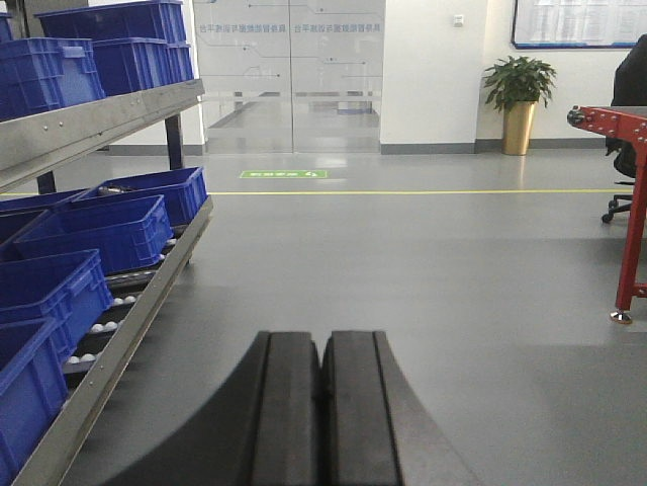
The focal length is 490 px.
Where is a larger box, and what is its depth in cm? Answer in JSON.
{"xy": [131, 232], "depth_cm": 156.2}
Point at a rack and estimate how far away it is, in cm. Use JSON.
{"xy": [41, 142], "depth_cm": 89.4}
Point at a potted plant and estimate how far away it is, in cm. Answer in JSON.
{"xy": [520, 81], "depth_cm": 459.4}
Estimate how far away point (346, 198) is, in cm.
353.8
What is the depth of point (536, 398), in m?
1.519
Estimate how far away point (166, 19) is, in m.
1.845
